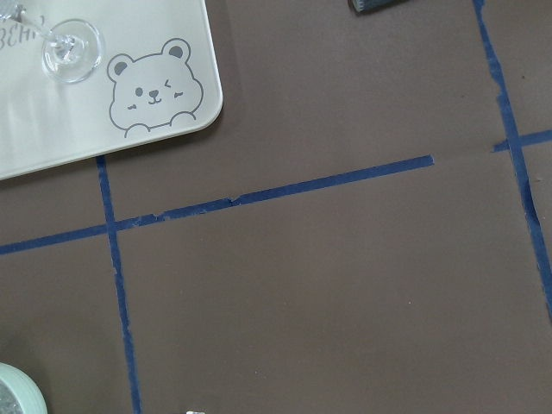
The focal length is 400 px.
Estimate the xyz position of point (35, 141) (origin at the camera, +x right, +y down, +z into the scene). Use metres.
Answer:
(-0.261, -0.070, 0.430)

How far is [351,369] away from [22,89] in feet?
1.486

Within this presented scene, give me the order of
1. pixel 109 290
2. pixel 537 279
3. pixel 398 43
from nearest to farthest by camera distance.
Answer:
pixel 537 279
pixel 398 43
pixel 109 290

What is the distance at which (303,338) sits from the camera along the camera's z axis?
37.7 cm

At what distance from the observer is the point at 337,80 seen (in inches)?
15.33

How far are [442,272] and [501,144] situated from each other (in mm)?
128

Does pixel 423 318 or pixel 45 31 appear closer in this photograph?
pixel 423 318

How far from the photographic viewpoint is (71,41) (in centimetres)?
42.9

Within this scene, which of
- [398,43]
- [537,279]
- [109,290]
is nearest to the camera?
[537,279]

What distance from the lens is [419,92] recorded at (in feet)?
1.238

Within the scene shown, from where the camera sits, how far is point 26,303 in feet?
1.381

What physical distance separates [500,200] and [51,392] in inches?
18.89

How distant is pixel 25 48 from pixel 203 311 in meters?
0.351

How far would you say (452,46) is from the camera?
0.376 metres

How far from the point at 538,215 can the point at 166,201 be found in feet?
1.149

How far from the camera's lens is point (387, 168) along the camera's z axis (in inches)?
14.83

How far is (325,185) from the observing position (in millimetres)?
384

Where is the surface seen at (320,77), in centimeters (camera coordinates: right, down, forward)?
(4.3, -12.7, 39.2)

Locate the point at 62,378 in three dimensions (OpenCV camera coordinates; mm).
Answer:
(-221, 177, 409)

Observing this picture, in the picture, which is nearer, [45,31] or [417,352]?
[417,352]

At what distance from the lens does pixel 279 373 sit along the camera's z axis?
1.239 feet

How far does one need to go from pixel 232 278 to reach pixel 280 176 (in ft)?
0.362

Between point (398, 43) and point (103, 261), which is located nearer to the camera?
point (398, 43)
